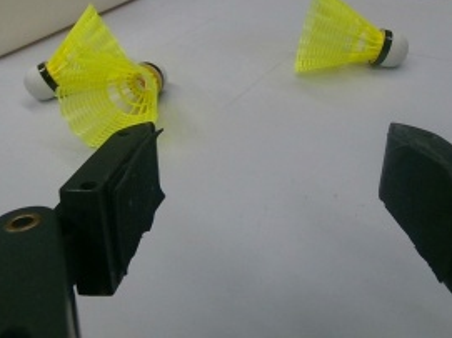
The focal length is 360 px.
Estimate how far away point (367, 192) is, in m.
0.183
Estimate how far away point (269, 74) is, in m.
0.288
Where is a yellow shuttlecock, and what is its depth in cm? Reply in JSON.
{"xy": [341, 42], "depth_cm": 25.8}
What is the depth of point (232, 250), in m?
0.164
